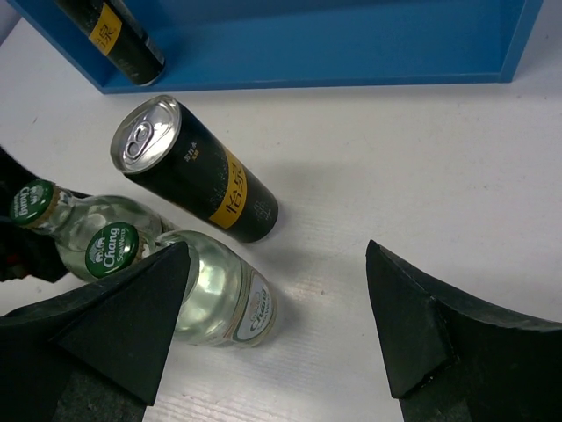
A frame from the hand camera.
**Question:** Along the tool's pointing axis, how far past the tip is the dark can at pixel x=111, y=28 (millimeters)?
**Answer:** 310

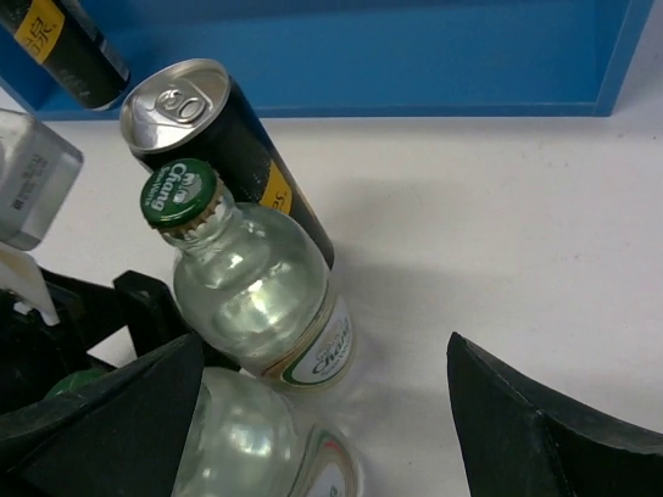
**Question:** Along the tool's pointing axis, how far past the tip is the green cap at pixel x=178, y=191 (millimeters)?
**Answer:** 56

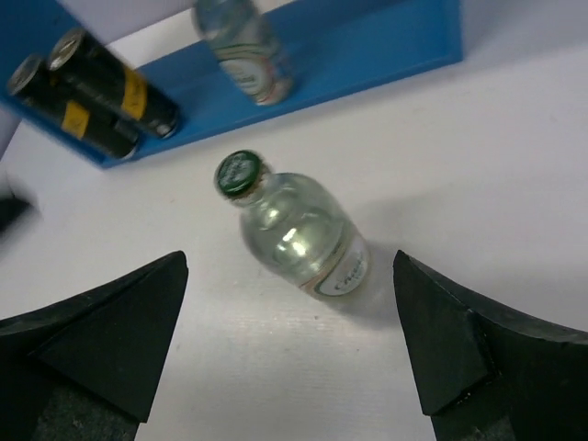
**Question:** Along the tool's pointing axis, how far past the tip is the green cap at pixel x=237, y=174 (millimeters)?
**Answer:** 52

